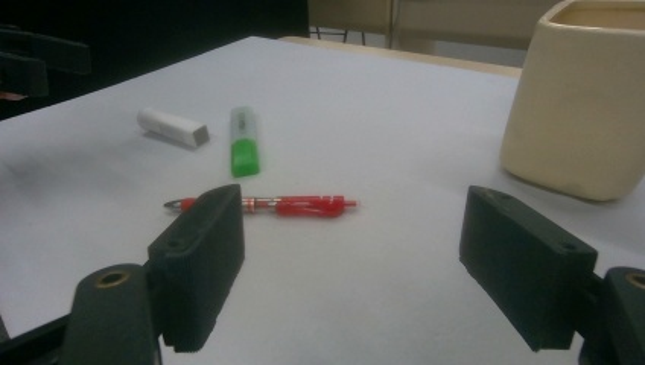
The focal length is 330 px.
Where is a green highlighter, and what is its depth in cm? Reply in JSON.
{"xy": [245, 158], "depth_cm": 28.6}
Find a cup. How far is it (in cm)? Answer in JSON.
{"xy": [574, 136], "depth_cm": 20.7}
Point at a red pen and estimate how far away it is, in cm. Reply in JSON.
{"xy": [327, 207], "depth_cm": 23.5}
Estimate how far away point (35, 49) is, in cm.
26.9
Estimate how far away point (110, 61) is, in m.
0.815
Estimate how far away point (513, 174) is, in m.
0.250
